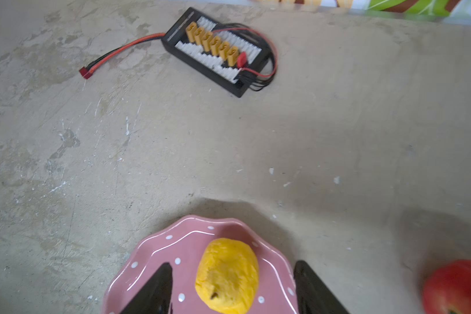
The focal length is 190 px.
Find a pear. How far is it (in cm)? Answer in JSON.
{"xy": [227, 276], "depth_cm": 14.6}
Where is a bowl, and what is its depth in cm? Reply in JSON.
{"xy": [154, 255], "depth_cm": 20.2}
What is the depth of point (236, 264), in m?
0.154
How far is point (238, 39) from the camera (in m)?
0.257
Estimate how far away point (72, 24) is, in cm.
32.2
